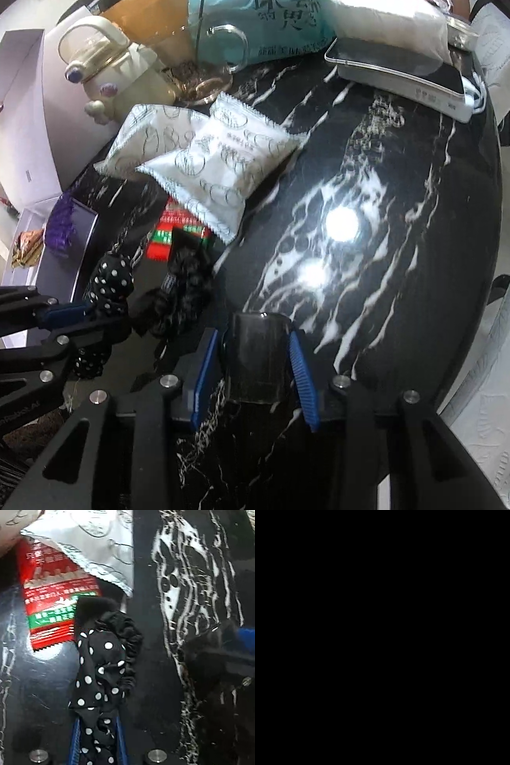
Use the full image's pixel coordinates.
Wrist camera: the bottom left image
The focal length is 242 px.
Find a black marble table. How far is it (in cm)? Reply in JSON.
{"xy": [199, 566], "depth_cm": 20.8}
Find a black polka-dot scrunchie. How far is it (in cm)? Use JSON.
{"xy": [98, 673], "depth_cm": 10.2}
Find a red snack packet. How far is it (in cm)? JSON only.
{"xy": [53, 597], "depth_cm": 16.8}
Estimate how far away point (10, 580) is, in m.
0.17
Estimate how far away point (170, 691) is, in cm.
17.7
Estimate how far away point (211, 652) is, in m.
0.14
